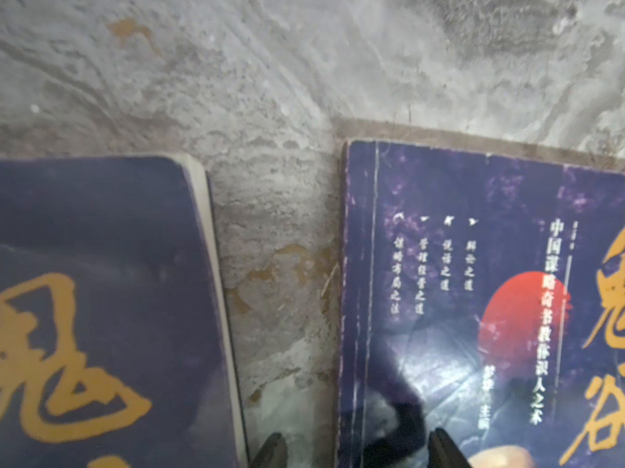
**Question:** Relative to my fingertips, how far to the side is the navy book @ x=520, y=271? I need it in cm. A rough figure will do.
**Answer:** 6 cm right

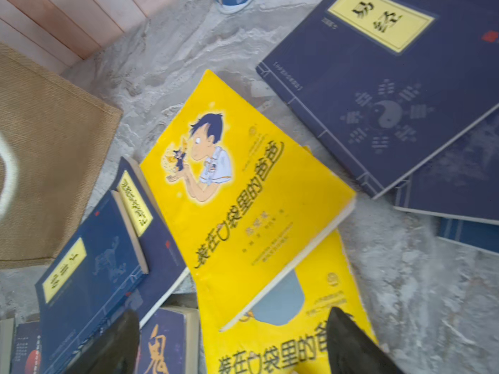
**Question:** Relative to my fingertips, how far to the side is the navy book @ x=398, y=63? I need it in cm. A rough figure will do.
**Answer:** 13 cm right

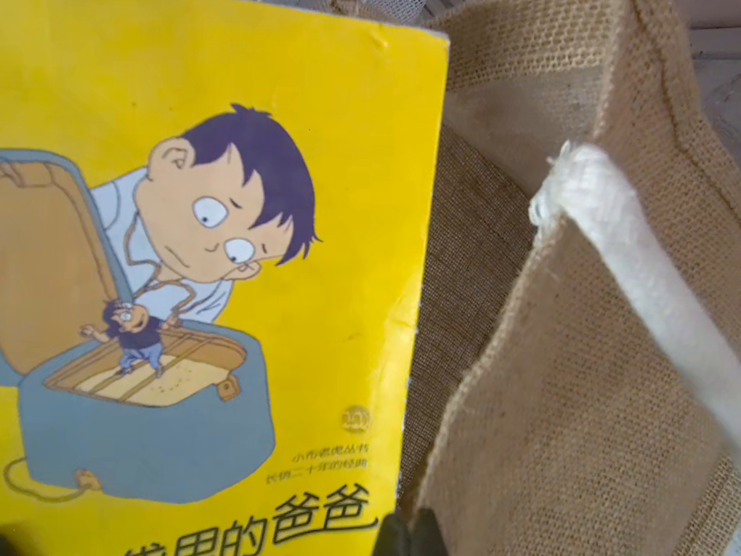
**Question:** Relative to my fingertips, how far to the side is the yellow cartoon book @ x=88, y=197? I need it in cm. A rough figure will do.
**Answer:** 7 cm left

